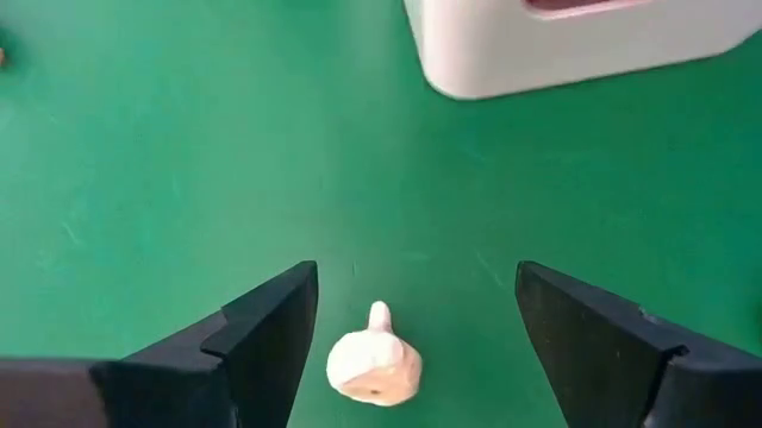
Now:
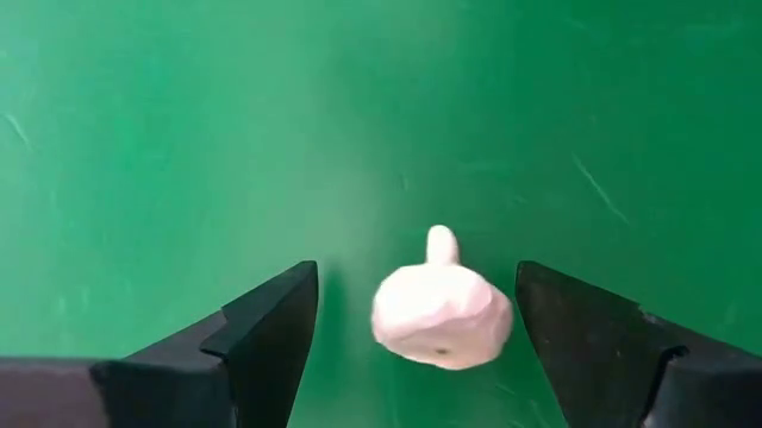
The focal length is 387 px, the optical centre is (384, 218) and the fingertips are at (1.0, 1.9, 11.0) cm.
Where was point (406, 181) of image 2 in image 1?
[355, 268]
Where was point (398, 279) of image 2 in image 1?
[345, 341]
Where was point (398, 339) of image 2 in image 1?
[344, 383]
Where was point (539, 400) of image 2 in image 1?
out of view
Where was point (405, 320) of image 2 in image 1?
[348, 369]
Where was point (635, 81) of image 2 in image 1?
[517, 196]
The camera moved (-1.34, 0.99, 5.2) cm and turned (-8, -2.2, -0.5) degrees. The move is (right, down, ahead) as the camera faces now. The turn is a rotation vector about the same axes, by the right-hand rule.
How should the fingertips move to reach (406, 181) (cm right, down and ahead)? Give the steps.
In image 1: (355, 268)
Lens distortion: small
Corrected for the turn = (355, 268) rotated by (8, 2.2, 0.5) degrees = (370, 213)
Shift in x = 370 − 406 = -36 px
Pixels from centre = 370 − 384 = -14 px
Depth = (focal length × move right − pixels from centre × move ahead) ÷ shift = (387 × (-1.34) − (-14) × 5.2) ÷ (-36) = (-518.58 − (-72.8)) ÷ (-36) = -445.78 ÷ (-36) = 12.4 cm
Right of the camera = (x − centre x) × depth ÷ focal length = (406 − 384) × 12.4 ÷ 387 = 0.7 cm
Down from the camera = (y − centre y) × depth ÷ focal length = (181 − 218) × 12.4 ÷ 387 = -1.2 cm
From the fingertips = (right, down, depth) − fingertips = (0.7, -1.2, 12.4) − (1.0, 1.9, 11.0) = (-0.3, -3.1, 1.4) cm
If I closed now, would that point be between the fingertips? no
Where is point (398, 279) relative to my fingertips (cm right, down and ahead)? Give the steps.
In image 1: (345, 341)
Lens distortion: small
Corrected for the turn = (345, 341) rotated by (8, 2.2, 0.5) degrees = (360, 283)
Shift in x = 360 − 398 = -38 px
Pixels from centre = 360 − 384 = -24 px
Depth = (focal length × move right − pixels from centre × move ahead) ÷ shift = (387 × (-1.34) − (-24) × 5.2) ÷ (-38) = (-518.58 − (-124.8)) ÷ (-38) = -393.78 ÷ (-38) = 10.4 cm
Right of the camera = (x − centre x) × depth ÷ focal length = (398 − 384) × 10.4 ÷ 387 = 0.4 cm
Down from the camera = (y − centre y) × depth ÷ focal length = (279 − 218) × 10.4 ÷ 387 = 1.6 cm
From the fingertips = (right, down, depth) − fingertips = (0.4, 1.6, 10.4) − (1.0, 1.9, 11.0) = (-0.6, -0.3, -0.6) cm
If I closed now, would that point be between the fingertips? yes
